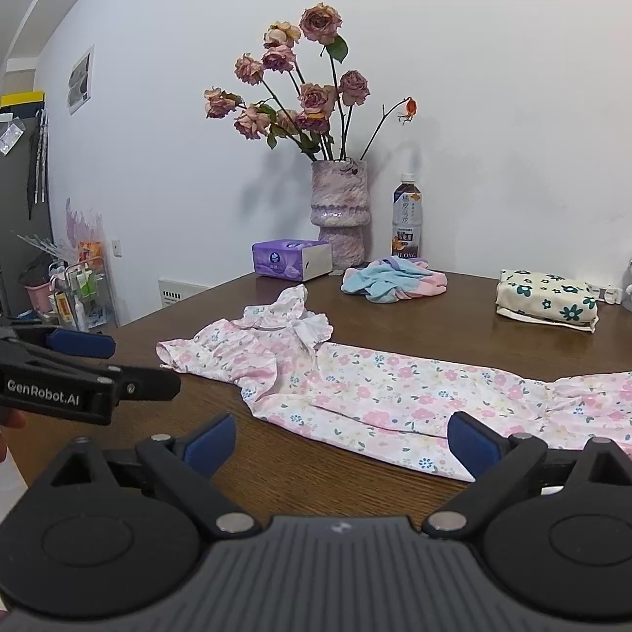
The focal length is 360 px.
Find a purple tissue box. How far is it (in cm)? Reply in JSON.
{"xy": [295, 259], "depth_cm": 67.9}
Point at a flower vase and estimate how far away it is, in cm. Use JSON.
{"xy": [339, 185], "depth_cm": 72.8}
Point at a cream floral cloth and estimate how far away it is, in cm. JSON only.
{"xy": [531, 297], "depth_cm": 49.2}
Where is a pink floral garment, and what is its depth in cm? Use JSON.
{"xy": [385, 407], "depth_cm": 31.5}
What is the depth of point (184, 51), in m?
0.934
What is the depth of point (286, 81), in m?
0.800
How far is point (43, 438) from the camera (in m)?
0.259
